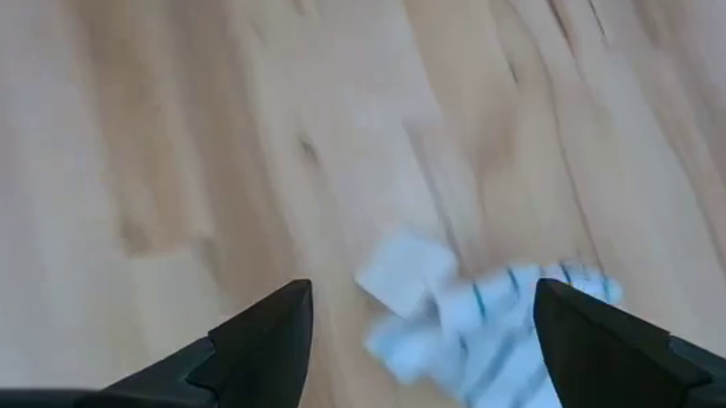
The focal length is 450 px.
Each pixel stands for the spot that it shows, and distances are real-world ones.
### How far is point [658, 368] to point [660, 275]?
20.1 cm.

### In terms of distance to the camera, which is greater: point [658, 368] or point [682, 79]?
Point [682, 79].

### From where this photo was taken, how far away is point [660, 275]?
22.7 cm.

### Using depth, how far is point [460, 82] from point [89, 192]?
21.1 cm.

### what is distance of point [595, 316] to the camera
8.0 cm.

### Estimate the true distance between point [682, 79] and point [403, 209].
17.6 cm.

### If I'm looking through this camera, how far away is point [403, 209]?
23.8 cm.

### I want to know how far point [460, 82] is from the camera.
25.1 cm.

